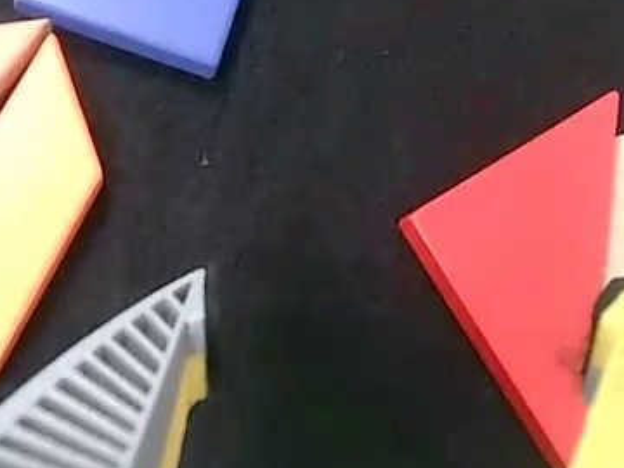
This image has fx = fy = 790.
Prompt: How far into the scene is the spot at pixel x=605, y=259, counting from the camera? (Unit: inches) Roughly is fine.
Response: 7 in

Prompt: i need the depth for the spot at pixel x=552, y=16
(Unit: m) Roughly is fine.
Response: 0.22 m

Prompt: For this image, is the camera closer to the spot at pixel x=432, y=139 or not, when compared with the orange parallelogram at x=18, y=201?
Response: No

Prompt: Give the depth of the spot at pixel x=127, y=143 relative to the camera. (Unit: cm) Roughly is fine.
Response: 18 cm

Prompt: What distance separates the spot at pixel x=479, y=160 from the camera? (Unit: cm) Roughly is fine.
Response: 20 cm

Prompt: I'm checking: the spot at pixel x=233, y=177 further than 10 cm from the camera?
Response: Yes

